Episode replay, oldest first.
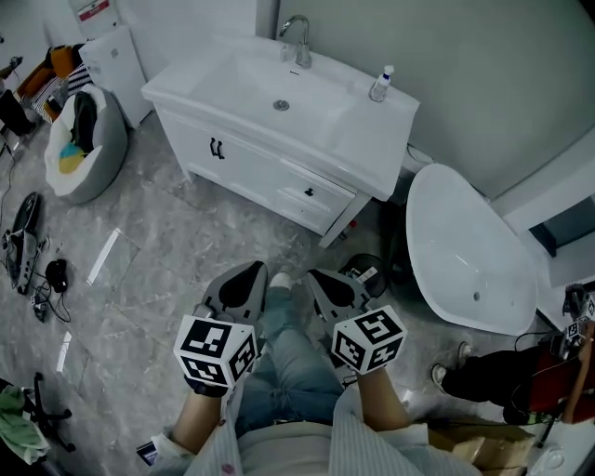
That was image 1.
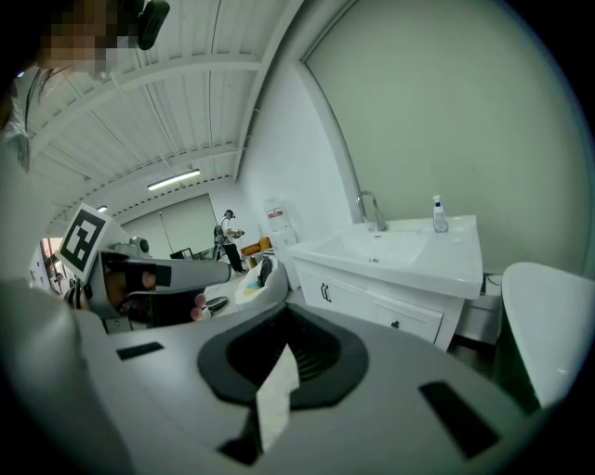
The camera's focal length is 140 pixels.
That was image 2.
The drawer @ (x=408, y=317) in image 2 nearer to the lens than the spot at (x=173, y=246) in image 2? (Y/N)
Y
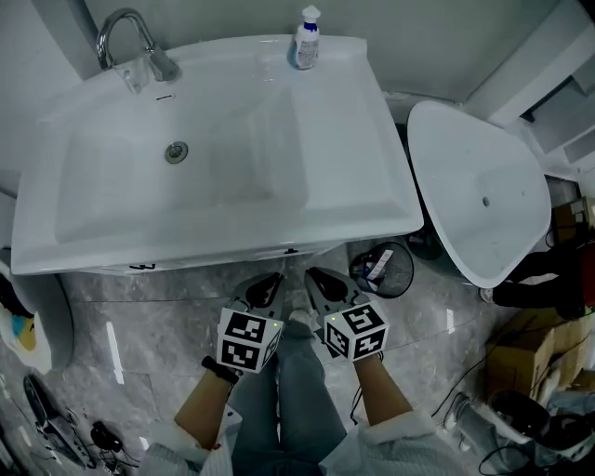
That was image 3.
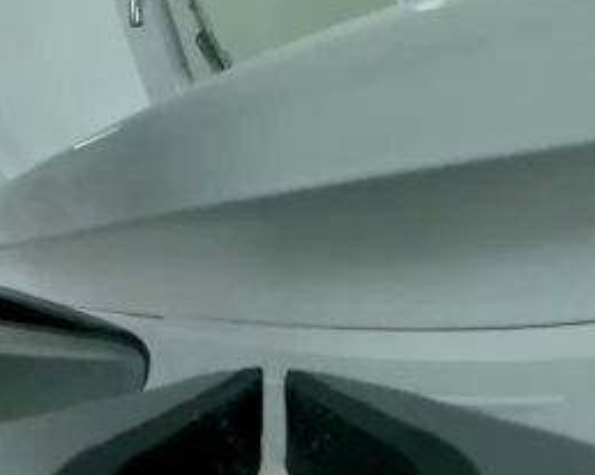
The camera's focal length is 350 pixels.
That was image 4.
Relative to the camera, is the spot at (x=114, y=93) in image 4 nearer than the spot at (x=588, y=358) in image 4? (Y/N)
N
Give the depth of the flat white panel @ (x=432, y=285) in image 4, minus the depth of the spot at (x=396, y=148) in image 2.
-0.54 m
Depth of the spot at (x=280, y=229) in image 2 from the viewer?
1.91 m
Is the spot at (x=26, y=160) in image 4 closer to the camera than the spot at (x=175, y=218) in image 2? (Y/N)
Y
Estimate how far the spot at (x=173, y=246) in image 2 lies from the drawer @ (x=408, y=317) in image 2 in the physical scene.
4.79 m
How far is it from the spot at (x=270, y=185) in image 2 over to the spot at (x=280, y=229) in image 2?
0.80 m
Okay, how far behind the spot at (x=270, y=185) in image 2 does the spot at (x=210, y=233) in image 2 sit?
1.64 m
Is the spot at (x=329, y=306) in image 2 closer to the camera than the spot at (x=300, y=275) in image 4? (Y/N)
N
